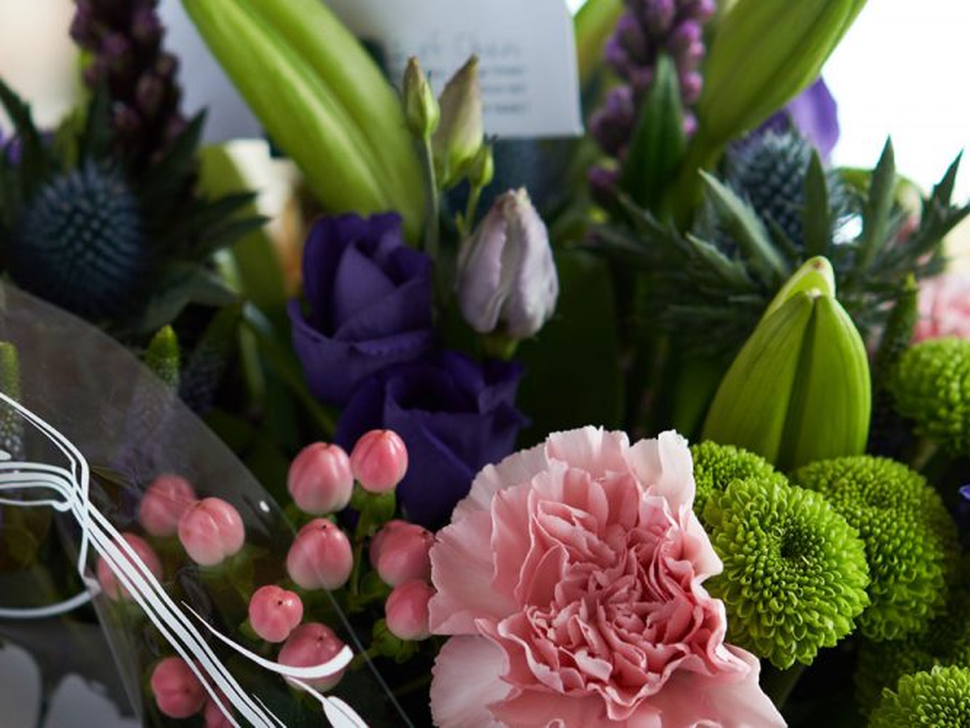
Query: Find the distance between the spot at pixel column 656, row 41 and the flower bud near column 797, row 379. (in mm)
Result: 102 mm
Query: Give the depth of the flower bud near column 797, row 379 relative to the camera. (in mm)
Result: 432 mm
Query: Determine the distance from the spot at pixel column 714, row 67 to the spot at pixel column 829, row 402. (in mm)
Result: 109 mm
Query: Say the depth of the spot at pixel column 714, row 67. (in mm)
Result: 508 mm
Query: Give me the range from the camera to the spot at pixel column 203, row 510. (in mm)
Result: 413 mm
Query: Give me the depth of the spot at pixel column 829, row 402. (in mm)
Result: 432 mm
